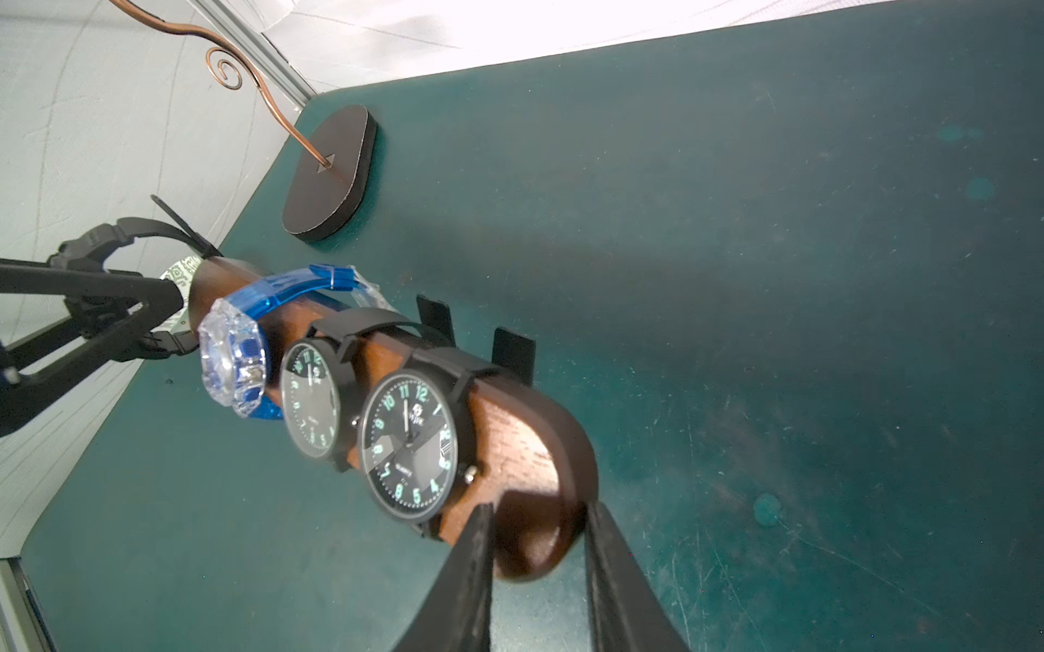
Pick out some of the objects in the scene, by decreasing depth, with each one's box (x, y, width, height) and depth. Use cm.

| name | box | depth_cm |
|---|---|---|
| copper wire stand | [110, 0, 266, 241] | 48.0 |
| blue transparent wristwatch | [198, 265, 189, 154] | 14.2 |
| black wristwatch | [279, 308, 166, 163] | 12.4 |
| black wristwatch | [357, 347, 149, 191] | 10.6 |

